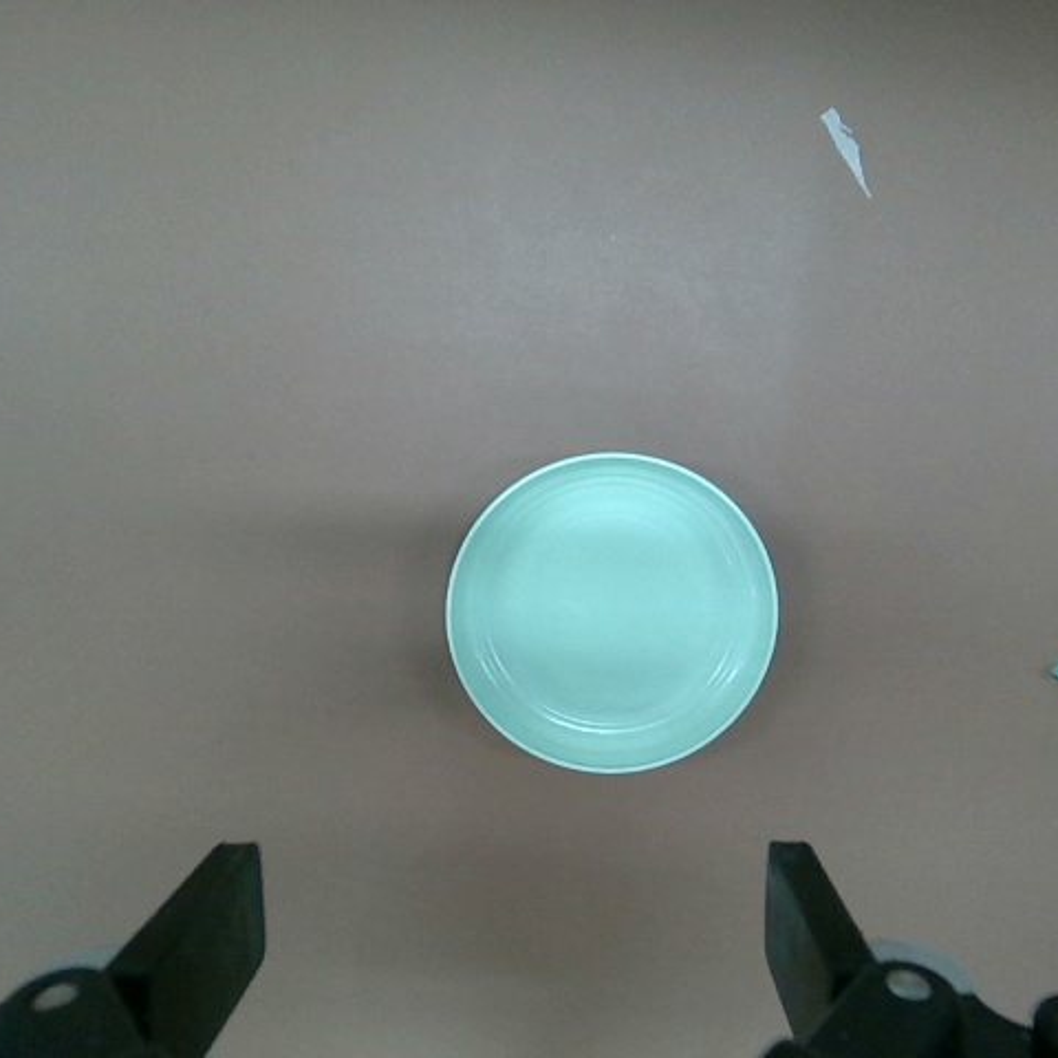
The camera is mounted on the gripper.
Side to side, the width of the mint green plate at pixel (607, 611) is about 19.8 centimetres.
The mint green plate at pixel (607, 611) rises 2.1 centimetres from the work surface.
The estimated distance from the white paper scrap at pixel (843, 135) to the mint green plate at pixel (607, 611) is 30.9 centimetres.
